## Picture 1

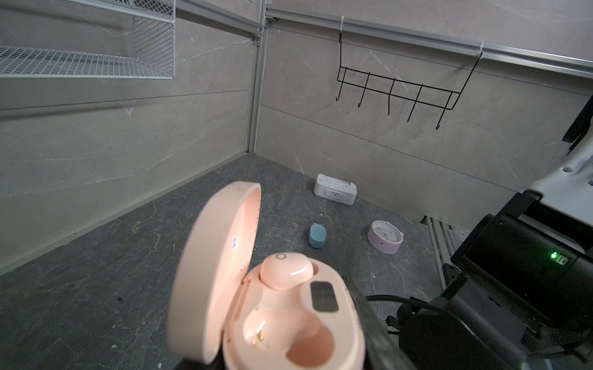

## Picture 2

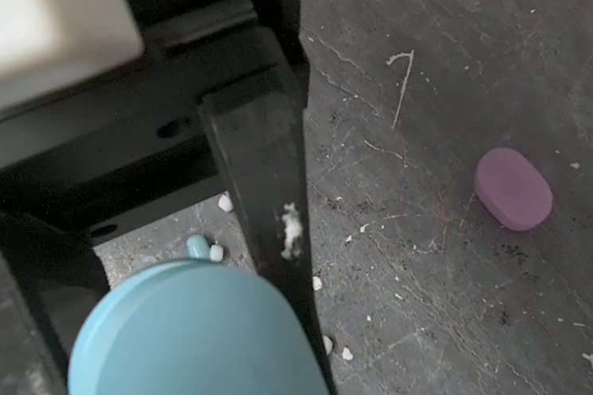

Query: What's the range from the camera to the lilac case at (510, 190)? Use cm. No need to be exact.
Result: 38
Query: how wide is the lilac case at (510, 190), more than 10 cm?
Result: no
